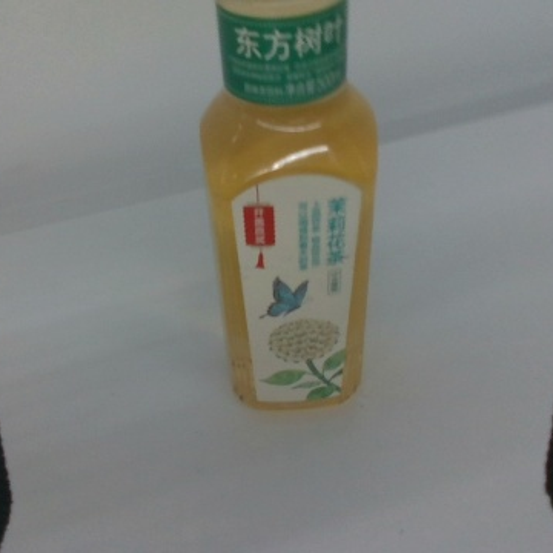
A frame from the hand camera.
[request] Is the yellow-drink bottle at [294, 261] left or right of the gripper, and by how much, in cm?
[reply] 1.3cm right
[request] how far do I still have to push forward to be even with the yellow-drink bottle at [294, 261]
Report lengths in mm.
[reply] roughly 134mm
